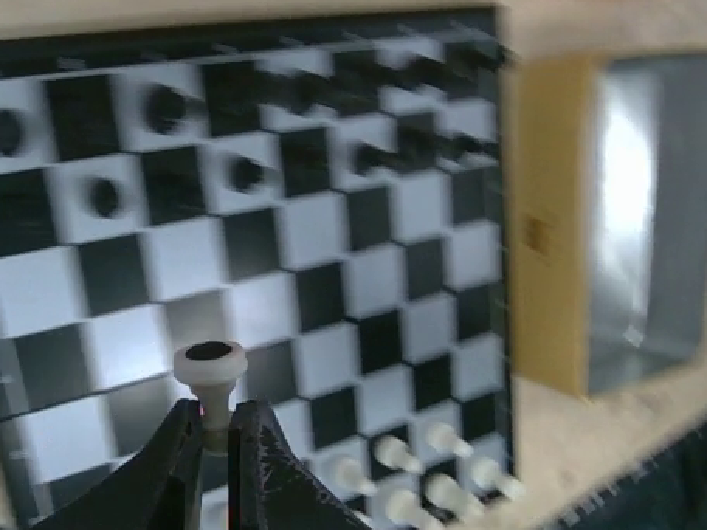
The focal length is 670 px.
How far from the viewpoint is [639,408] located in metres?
0.504

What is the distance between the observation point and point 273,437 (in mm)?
115

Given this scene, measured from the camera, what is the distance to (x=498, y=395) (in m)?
0.399

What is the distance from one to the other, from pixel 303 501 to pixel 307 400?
24.1 centimetres

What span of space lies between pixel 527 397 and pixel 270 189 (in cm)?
23.5

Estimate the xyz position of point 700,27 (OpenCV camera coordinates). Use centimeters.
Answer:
(22.1, -15.3, 47.1)

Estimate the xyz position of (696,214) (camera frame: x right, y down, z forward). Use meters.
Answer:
(0.206, -0.030, 0.435)

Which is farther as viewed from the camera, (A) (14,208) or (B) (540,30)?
(B) (540,30)

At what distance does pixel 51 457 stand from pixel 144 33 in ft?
0.579

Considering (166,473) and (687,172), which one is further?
(687,172)

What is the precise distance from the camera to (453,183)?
355mm

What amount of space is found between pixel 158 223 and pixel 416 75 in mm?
144

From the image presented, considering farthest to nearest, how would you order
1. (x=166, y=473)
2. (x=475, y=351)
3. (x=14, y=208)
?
(x=475, y=351)
(x=14, y=208)
(x=166, y=473)

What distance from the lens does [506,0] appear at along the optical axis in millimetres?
374

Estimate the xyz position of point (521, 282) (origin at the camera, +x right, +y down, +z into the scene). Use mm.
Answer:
(95, 11, 401)

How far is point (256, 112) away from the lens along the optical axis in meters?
0.287

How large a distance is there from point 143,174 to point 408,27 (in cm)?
14.7

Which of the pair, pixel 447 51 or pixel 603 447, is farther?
pixel 603 447

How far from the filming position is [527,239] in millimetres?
394

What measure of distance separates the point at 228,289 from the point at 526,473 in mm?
262

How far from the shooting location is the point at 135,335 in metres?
0.272

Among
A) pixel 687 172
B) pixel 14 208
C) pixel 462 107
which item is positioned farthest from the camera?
pixel 687 172

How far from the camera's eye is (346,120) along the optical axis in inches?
12.34
